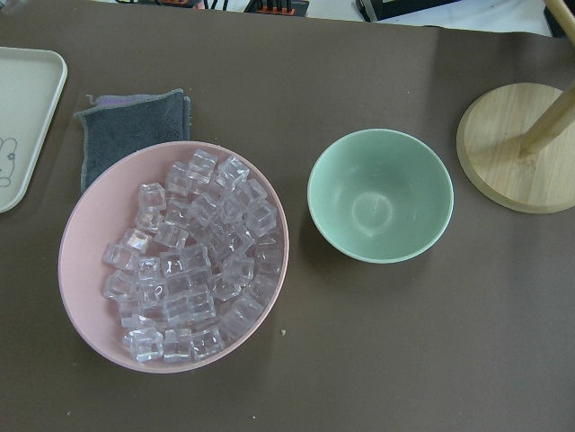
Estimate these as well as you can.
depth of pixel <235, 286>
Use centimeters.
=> roughly 37.6 centimeters
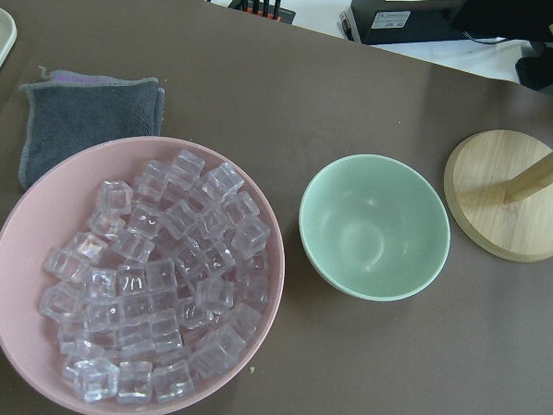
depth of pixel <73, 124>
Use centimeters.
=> roughly 42.7 centimeters
